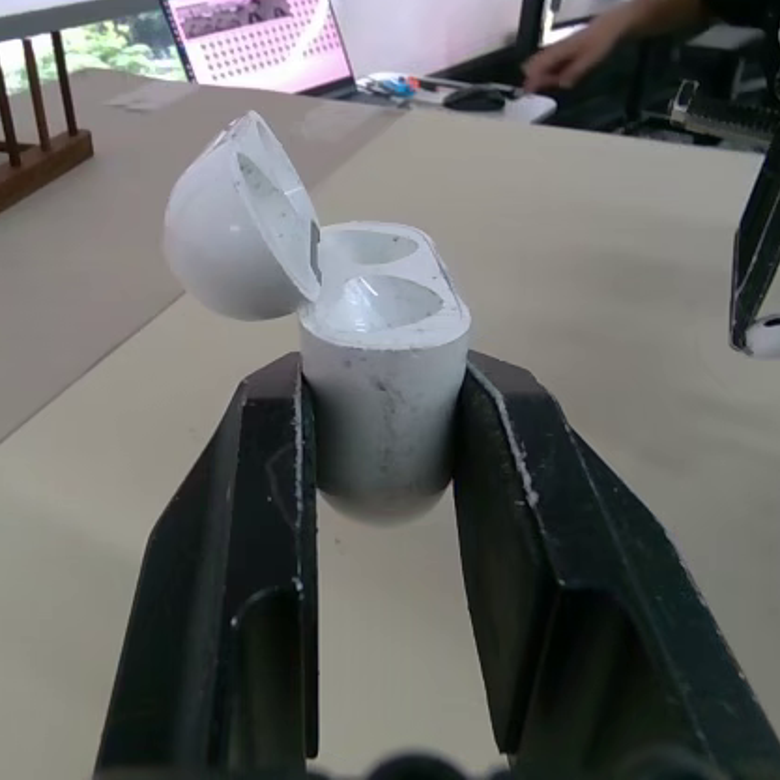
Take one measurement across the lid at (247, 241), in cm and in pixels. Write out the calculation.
True size ≈ 1.9 cm
Edges: (198, 157), (288, 313)
Size in pixels = √((288 - 198)² + (313 - 157)²) = 180 px
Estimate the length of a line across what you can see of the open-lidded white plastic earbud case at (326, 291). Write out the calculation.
True size ≈ 4.7 cm
Edges: (221, 135), (448, 471)
Size in pixels = √((448 - 221)² + (471 - 135)²) = 405 px
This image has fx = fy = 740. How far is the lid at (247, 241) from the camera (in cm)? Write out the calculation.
Distance from the camera = focal length · true size / size in pixels = 740 · 1.9 / 180 = 7.8 cm
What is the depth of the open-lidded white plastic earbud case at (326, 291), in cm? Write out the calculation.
Distance from the camera = focal length · true size / size in pixels = 740 · 4.7 / 405 = 8.6 cm
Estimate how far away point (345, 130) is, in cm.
62.3
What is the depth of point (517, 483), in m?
0.069
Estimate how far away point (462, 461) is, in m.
0.087
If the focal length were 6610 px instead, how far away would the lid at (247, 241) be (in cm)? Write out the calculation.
Distance from the camera = focal length · true size / size in pixels = 6610 · 1.9 / 180 = 69.8 cm
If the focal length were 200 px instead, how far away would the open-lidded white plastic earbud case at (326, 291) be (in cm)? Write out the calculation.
Distance from the camera = focal length · true size / size in pixels = 200 · 4.7 / 405 = 2.3 cm
